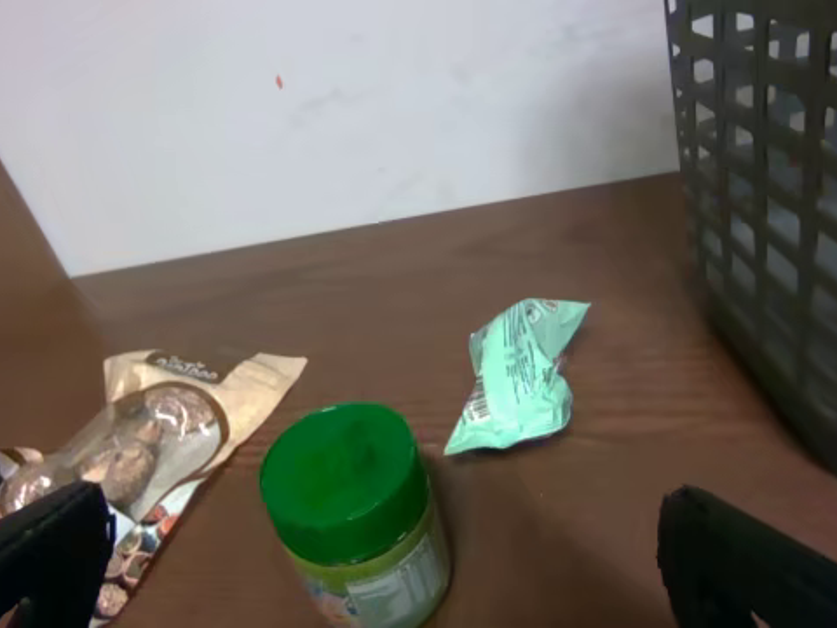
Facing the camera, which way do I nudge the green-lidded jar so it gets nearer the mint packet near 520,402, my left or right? Left
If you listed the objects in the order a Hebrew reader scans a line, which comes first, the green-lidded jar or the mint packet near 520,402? The mint packet
